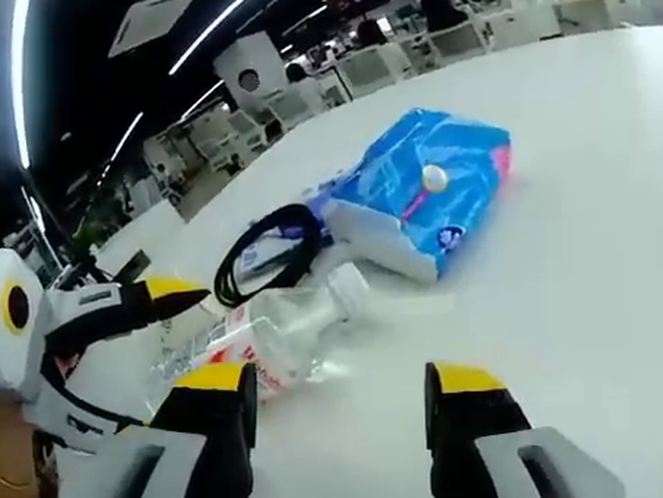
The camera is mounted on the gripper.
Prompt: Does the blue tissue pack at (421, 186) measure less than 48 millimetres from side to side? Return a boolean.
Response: false

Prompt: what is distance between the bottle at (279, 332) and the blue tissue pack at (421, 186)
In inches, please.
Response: 5.0 inches

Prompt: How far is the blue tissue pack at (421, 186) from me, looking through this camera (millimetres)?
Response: 194 millimetres

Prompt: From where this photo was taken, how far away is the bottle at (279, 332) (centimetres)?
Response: 17.4 centimetres

